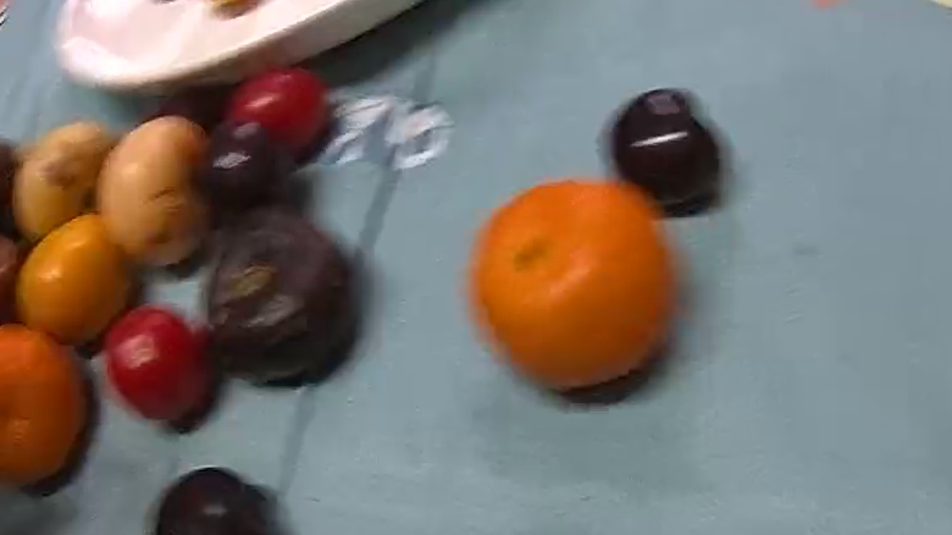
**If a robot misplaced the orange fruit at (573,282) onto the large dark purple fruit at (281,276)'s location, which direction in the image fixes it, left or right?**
right

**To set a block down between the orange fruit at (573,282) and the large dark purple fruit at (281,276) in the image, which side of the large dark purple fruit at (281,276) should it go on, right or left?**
right

